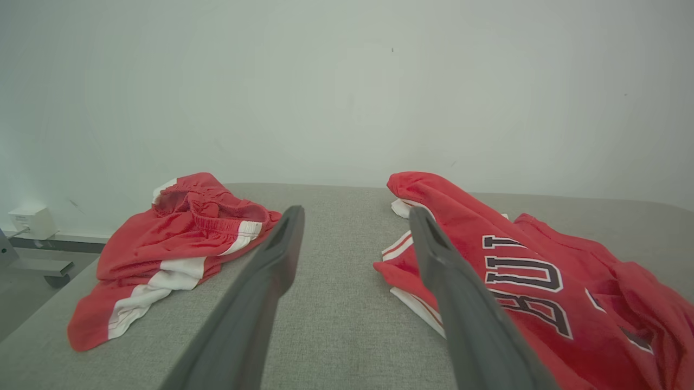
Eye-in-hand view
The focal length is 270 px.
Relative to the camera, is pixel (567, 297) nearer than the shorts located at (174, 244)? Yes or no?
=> yes
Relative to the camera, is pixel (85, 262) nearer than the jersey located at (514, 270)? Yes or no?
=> no
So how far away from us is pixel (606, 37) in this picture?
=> The camera is 53.8 centimetres from pixel (606, 37).
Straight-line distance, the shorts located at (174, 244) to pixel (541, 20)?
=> They're about 78.9 centimetres apart.
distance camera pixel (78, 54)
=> I'd say 56.4 centimetres.
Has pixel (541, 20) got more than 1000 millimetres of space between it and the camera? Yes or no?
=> no
